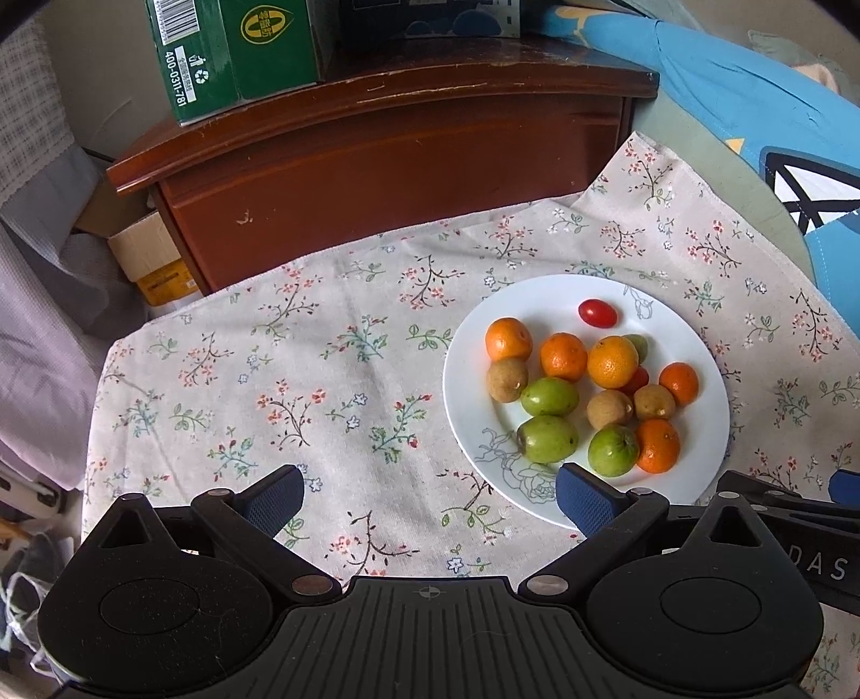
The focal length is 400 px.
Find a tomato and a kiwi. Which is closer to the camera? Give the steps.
Tomato: pixel (595, 312), depth ≈ 27.8 cm
Kiwi: pixel (506, 375), depth ≈ 23.9 cm
Comparison: 23.9 < 27.8
Closer: kiwi
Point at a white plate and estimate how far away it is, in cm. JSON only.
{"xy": [485, 426], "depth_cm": 24.0}
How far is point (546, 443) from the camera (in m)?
0.214
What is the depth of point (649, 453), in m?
0.204
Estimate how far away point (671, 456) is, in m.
0.201
